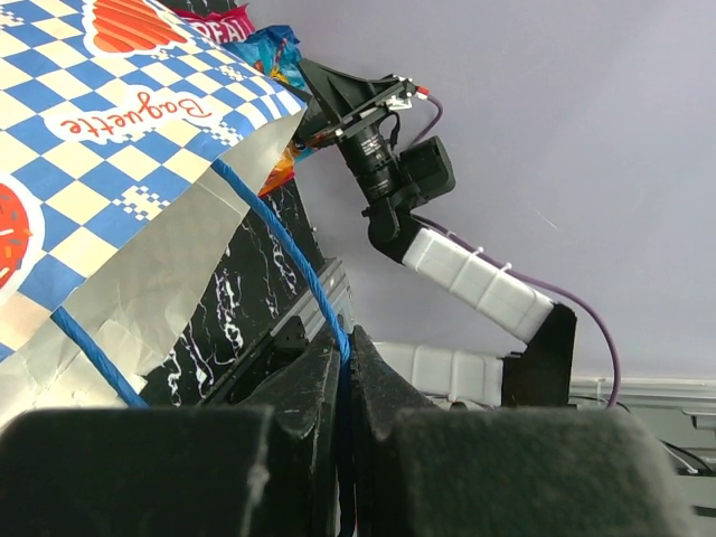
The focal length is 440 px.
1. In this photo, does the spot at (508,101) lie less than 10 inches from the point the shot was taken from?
No.
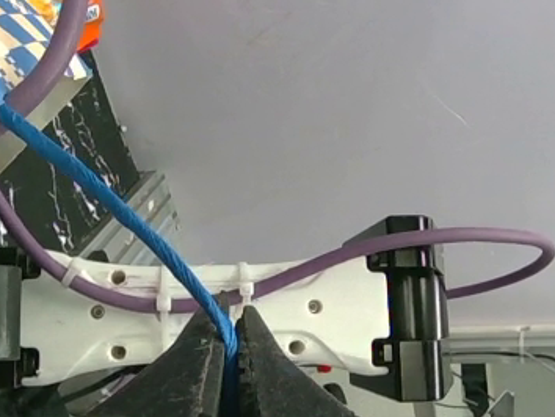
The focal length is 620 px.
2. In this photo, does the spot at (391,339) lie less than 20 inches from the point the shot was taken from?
Yes.
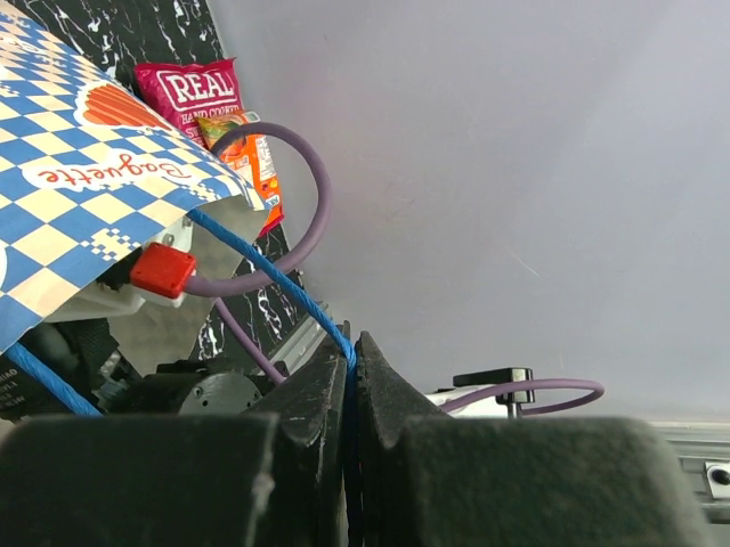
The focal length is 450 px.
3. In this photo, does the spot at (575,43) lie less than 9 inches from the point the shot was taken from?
No.
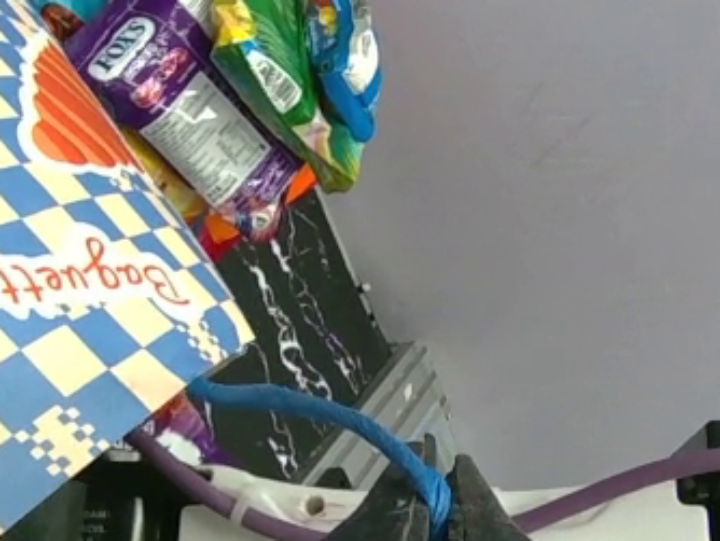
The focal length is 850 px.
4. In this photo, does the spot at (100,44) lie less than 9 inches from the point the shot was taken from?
No.
